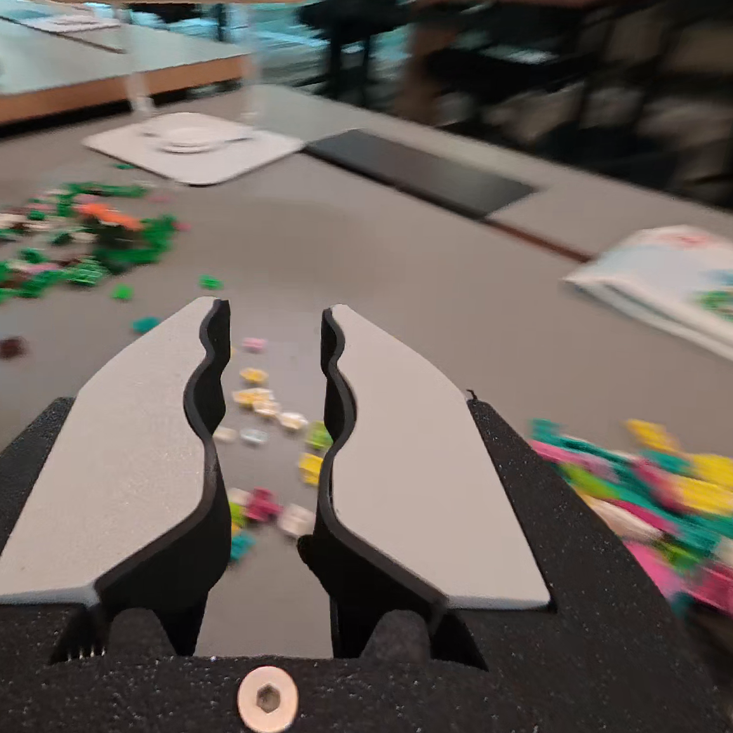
Of the spot at (198, 100) and the spot at (395, 461), which has the smaller depth? Answer: The spot at (395, 461)
From this vantage point, how far off is the spot at (715, 96)? Answer: 3.464 m
Say the depth of the spot at (508, 135). Answer: 2.312 m
Measure how far the spot at (395, 461) and the spot at (508, 135) are from each other. Answer: 2.512 m
I'd like to know which is nearer the camera: the spot at (106, 32) or the spot at (35, 204). Answer: The spot at (35, 204)
Estimate depth: the spot at (501, 112). Answer: 2.350 m
how far apart the spot at (106, 32) and the spot at (198, 100) Answer: 0.398 m
